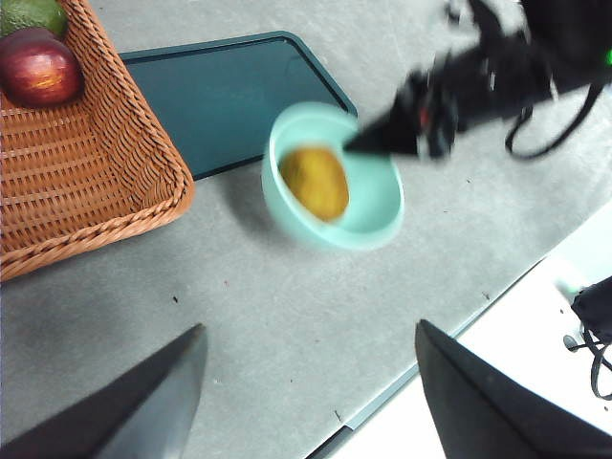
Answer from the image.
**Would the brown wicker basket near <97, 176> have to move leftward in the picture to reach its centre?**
no

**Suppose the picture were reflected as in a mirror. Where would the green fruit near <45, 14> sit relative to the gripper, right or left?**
right

